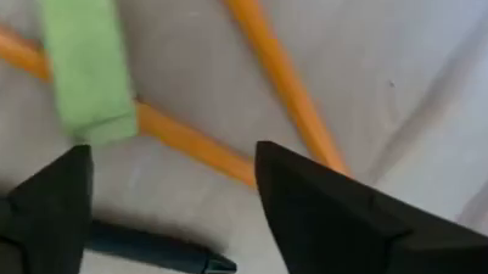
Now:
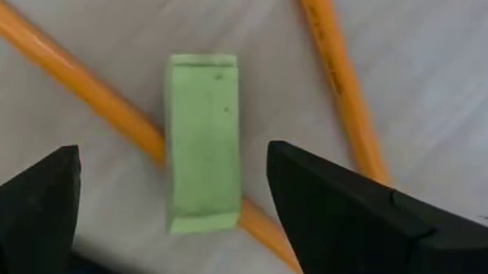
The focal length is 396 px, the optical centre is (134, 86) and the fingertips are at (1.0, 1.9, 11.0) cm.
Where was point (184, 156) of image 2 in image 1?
[67, 68]
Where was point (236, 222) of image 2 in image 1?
[137, 127]
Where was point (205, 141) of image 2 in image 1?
[86, 48]
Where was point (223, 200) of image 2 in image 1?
[116, 106]
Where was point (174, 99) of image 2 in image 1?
[46, 11]
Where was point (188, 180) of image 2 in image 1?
[74, 91]
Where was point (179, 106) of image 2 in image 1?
[52, 17]
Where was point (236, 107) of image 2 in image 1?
[113, 10]
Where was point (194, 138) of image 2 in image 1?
[74, 46]
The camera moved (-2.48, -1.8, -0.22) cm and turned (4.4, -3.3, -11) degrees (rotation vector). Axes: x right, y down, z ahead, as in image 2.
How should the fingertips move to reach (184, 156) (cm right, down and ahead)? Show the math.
Same point in image 1: (67, 68)
Lens distortion: small
Without the rotation = (67, 68) rotated by (-4.4, 3.3, 11) degrees = (92, 88)
Parallax in x = 92 - 184 = -92 px
Pixels from centre = 92 - 134 = -42 px
Depth = (focal length * move right - pixels from centre * move ahead) / parallax = (396 * (-2.48) - (-42) * (-0.22)) / (-92) = (-982.08 - 9.24) / (-92) = -991.32 / (-92) = 10.8 cm
Right of the camera = (x - centre x) * depth / focal length = (184 - 134) * 10.8 / 396 = 1.4 cm
Down from the camera = (y - centre y) * depth / focal length = (156 - 86) * 10.8 / 396 = 1.9 cm
From the fingertips = (right, down, depth) - fingertips = (1.4, 1.9, 10.8) - (1.0, 1.9, 11.0) = (0.4, 0.0, -0.2) cm
Between the fingers? yes
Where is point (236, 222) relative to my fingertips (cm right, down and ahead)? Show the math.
Same point in image 1: (137, 127)
Lens distortion: small
Without the rotation = (137, 127) rotated by (-4.4, 3.3, 11) degrees = (149, 160)
Parallax in x = 149 - 236 = -87 px
Pixels from centre = 149 - 134 = 15 px
Depth = (focal length * move right - pixels from centre * move ahead) / parallax = (396 * (-2.48) - 15 * (-0.22)) / (-87) = (-982.08 - (-3.3)) / (-87) = -978.78 / (-87) = 11.3 cm
Right of the camera = (x - centre x) * depth / focal length = (236 - 134) * 11.3 / 396 = 2.9 cm
Down from the camera = (y - centre y) * depth / focal length = (222 - 86) * 11.3 / 396 = 3.9 cm
From the fingertips = (right, down, depth) - fingertips = (2.9, 3.9, 11.3) - (1.0, 1.9, 11.0) = (1.9, 2.0, 0.3) cm
Between the fingers? no
